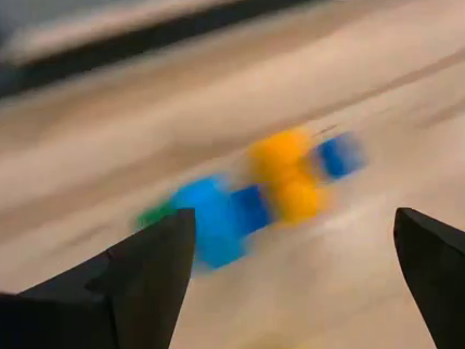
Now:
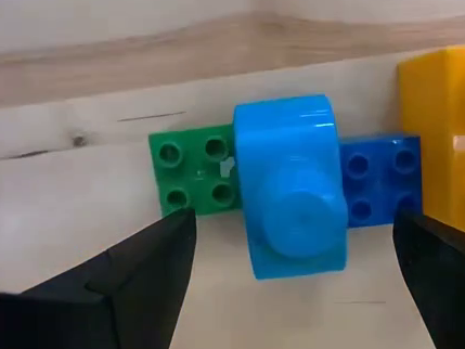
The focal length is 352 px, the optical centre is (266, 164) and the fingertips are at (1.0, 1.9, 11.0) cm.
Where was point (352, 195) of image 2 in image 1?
[240, 217]
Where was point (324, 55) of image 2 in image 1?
[205, 158]
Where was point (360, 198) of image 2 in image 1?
[243, 217]
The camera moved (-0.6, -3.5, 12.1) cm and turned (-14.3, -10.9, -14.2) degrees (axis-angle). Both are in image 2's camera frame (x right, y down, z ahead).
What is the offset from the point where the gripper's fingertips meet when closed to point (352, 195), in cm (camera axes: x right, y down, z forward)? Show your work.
In image 1: (240, 217)
Lens distortion: small
With the camera's turn undone = (240, 217) rotated by (14.3, 10.9, 14.2) degrees = (306, 130)
Disparity in y = 130 - 195 = -65 px
Pixels from centre = 130 - 164 = -34 px
Depth = (focal length · move down - pixels from centre · move ahead) / disparity = (352 · (-3.5) - (-34) · 12.1) / (-65) = (-1232 - (-411.4)) / (-65) = -820.6 / (-65) = 12.6 cm
Right of the camera = (x - centre x) · depth / focal length = (352 - 266) · 12.6 / 352 = 3.1 cm
Down from the camera = (y - centre y) · depth / focal length = (195 - 164) · 12.6 / 352 = 1.1 cm
From the fingertips = (right, down, depth) - fingertips = (3.1, 1.1, 12.6) - (1.0, 1.9, 11.0) = (2.1, -0.8, 1.6) cm
Between the fingers? no
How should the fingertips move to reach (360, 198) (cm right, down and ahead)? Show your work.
In image 1: (243, 217)
Lens distortion: small
With the camera's turn undone = (243, 217) rotated by (14.3, 10.9, 14.2) degrees = (308, 130)
Disparity in y = 130 - 198 = -68 px
Pixels from centre = 130 - 164 = -34 px
Depth = (focal length · move down - pixels from centre · move ahead) / disparity = (352 · (-3.5) - (-34) · 12.1) / (-68) = (-1232 - (-411.4)) / (-68) = -820.6 / (-68) = 12.1 cm
Right of the camera = (x - centre x) · depth / focal length = (360 - 266) · 12.1 / 352 = 3.2 cm
Down from the camera = (y - centre y) · depth / focal length = (198 - 164) · 12.1 / 352 = 1.2 cm
From the fingertips = (right, down, depth) - fingertips = (3.2, 1.2, 12.1) - (1.0, 1.9, 11.0) = (2.2, -0.7, 1.1) cm
Between the fingers? maybe
